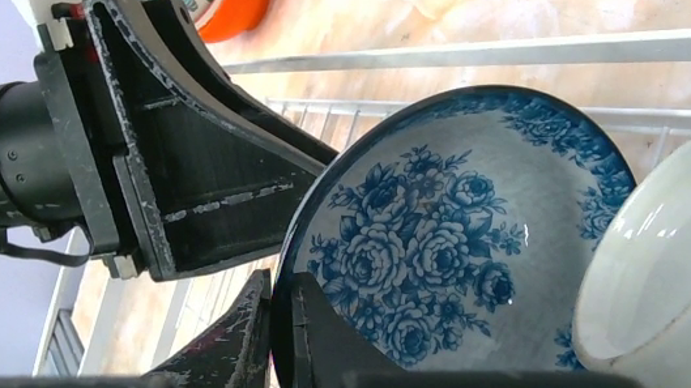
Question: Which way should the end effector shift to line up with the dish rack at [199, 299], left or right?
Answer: left

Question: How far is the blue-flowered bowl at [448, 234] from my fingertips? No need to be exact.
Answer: 0.06 meters

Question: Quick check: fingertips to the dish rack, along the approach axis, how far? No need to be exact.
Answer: 0.17 meters

